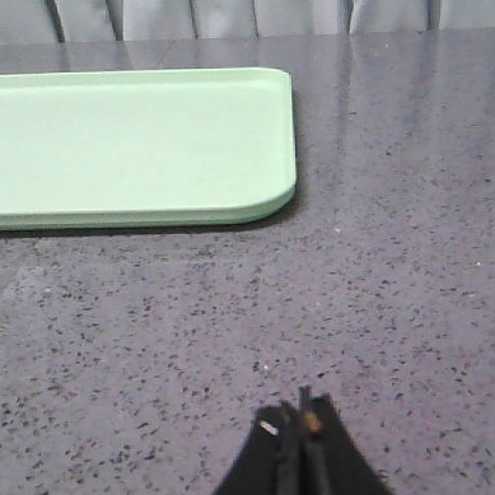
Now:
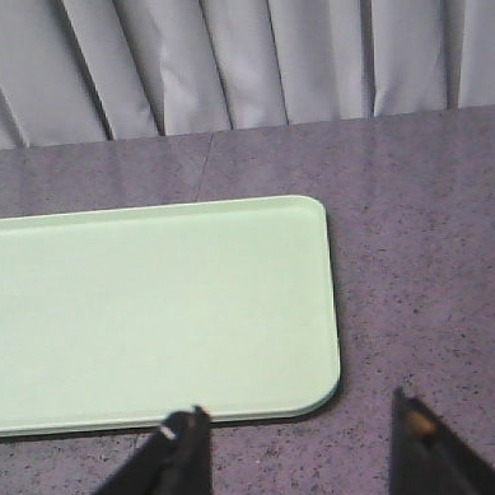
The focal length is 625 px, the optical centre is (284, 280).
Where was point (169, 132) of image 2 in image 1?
[127, 38]
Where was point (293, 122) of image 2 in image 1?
[263, 35]
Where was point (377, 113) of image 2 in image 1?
[353, 28]
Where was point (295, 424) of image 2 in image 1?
[238, 232]
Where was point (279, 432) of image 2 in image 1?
[216, 238]
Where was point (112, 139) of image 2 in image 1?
[64, 41]
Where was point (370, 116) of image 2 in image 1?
[346, 29]
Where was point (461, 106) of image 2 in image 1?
[442, 27]
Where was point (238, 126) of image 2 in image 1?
[203, 36]
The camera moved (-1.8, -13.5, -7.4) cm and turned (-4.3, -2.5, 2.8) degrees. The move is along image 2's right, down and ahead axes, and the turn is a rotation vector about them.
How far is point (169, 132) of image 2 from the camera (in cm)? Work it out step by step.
Match in image 1: (127, 38)
Lens distortion: small
Corrected for the turn = (127, 38) rotated by (4.3, 2.5, -2.8) degrees = (138, -7)
Parallax in y = -7 - 132 = -139 px
Pixels from centre = -7 - 280 = -287 px
Depth = (focal length * move down - pixels from centre * move ahead) / parallax = (625 * (-13.5) - (-287) * (-7.4)) / (-139) = (-8437.5 - 2123.8) / (-139) = -10561.3 / (-139) = 76.0 cm
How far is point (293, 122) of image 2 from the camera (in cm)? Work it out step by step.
Match in image 1: (263, 35)
Lens distortion: small
Corrected for the turn = (263, 35) rotated by (4.3, 2.5, -2.8) degrees = (277, -20)
Parallax in y = -20 - 122 = -142 px
Pixels from centre = -20 - 280 = -300 px
Depth = (focal length * move down - pixels from centre * move ahead) / parallax = (625 * (-13.5) - (-300) * (-7.4)) / (-142) = (-8437.5 - 2220) / (-142) = -10657.5 / (-142) = 75.1 cm
